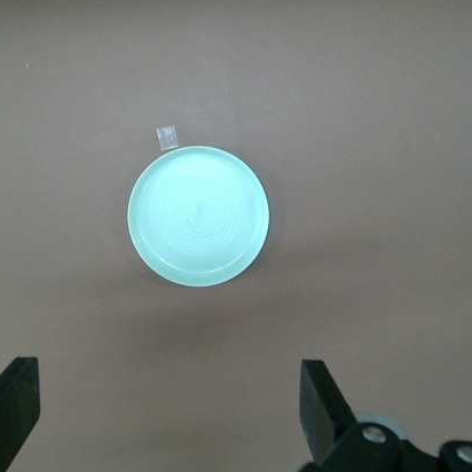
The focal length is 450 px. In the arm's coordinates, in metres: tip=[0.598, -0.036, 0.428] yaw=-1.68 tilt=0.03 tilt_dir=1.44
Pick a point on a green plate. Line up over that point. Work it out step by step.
Green plate: at (197, 211)
Where the gripper would land: (202, 220)
Error right in the picture ≈ -0.007 m
Error up in the picture ≈ 0.012 m
Picture right, in the arm's axes = (cos(yaw), sin(yaw)) = (cos(-1.68), sin(-1.68)) = (-0.109, -0.994)
Picture up, in the arm's axes = (-sin(yaw), cos(yaw)) = (0.994, -0.109)
Move = error right × picture right + error up × picture up = -0.007 × (-0.109, -0.994) + 0.012 × (0.994, -0.109) = (0.013, 0.006) m
Target = tip + move = (0.598, -0.036) + (0.013, 0.006) = (0.611, -0.030) m
Distance to move = √(0.013² + 0.006²) = 0.014 m
Already lined up (within 0.02 m)? 0.014 < 0.02, so yes
